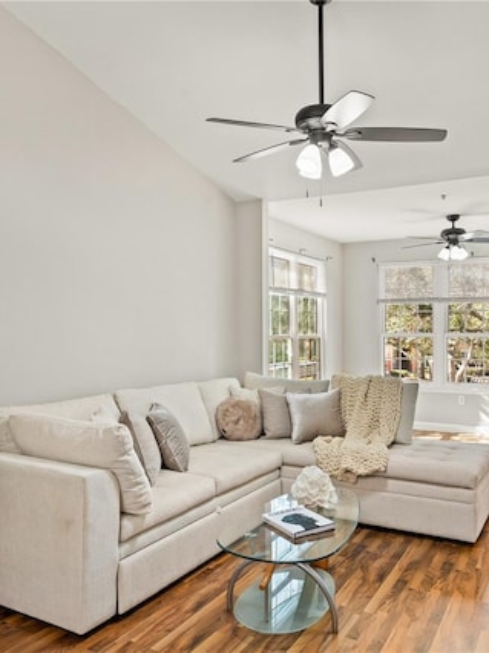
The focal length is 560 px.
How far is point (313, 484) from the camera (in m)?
2.869
